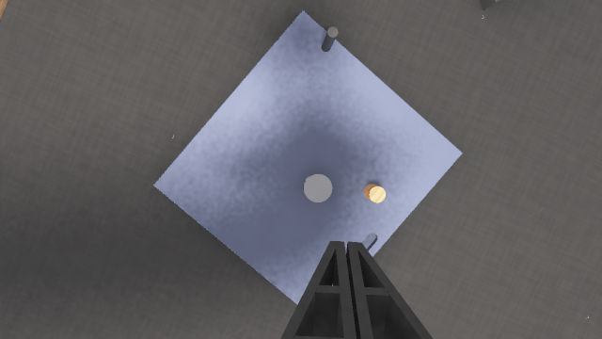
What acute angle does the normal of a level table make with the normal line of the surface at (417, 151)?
0°.
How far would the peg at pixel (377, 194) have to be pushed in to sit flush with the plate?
2 cm.
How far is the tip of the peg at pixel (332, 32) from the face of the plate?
4 cm.
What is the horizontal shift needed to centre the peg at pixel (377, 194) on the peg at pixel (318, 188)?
4 cm.
